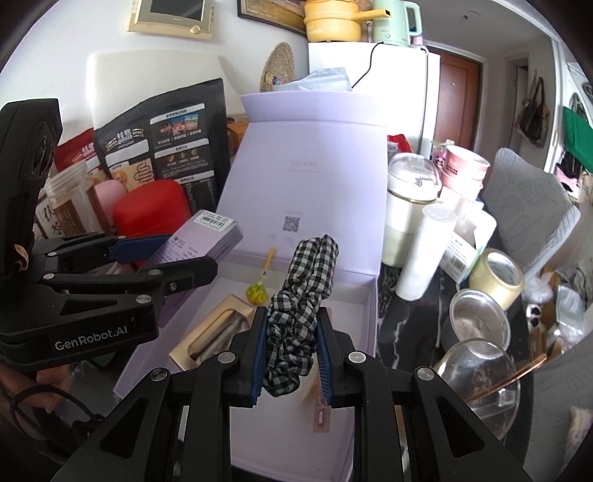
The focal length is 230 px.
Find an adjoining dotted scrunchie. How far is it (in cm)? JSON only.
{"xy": [293, 308], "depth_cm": 10.6}
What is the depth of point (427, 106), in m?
0.60
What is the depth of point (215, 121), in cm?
26.5
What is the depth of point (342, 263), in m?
0.25
